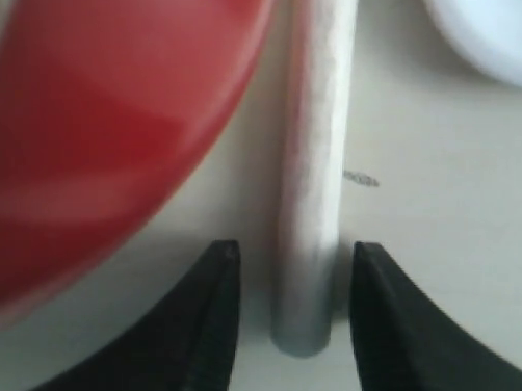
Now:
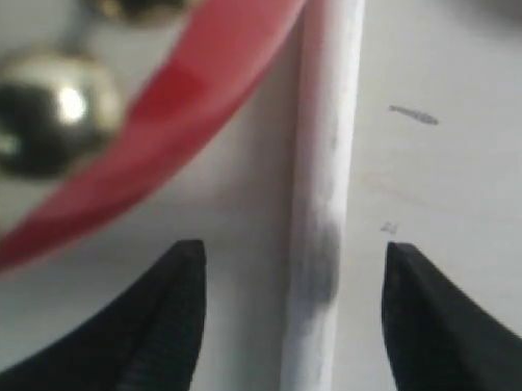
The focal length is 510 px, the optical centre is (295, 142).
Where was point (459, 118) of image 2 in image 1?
[401, 178]
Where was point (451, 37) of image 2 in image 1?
[385, 92]
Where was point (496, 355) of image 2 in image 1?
on the gripper
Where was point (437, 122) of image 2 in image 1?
[378, 184]
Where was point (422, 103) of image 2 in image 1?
[359, 163]
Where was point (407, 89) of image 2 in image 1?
[341, 149]
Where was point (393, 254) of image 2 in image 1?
on the gripper
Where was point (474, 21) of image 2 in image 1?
[409, 73]
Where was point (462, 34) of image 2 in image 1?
[396, 88]
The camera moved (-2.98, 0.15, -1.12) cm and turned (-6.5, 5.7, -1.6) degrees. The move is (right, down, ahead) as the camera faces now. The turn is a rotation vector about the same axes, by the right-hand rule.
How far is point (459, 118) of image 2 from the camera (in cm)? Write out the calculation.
In image 1: (401, 178)
Lens distortion: small
Without the rotation = (401, 178) rotated by (6.5, -5.7, 1.6) degrees = (349, 122)
Shift in x = 349 − 459 = -110 px
Pixels from centre = 349 − 295 = 54 px
Depth = (focal length × move right − pixels from centre × move ahead) / shift = (510 × (-2.98) − 54 × (-1.12)) / (-110) = (-1519.8 − (-60.48)) / (-110) = -1459.32 / (-110) = 13.3 cm
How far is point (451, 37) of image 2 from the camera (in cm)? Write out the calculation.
In image 1: (385, 92)
Lens distortion: small
Without the rotation = (385, 92) rotated by (6.5, -5.7, 1.6) degrees = (337, 36)
Shift in x = 337 − 451 = -114 px
Pixels from centre = 337 − 295 = 42 px
Depth = (focal length × move right − pixels from centre × move ahead) / shift = (510 × (-2.98) − 42 × (-1.12)) / (-114) = (-1519.8 − (-47.04)) / (-114) = -1472.76 / (-114) = 12.9 cm
